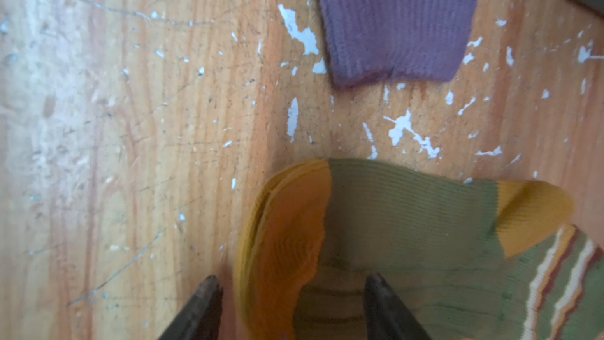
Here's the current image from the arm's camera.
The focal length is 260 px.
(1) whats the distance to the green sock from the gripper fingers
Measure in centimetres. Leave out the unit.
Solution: 15.3
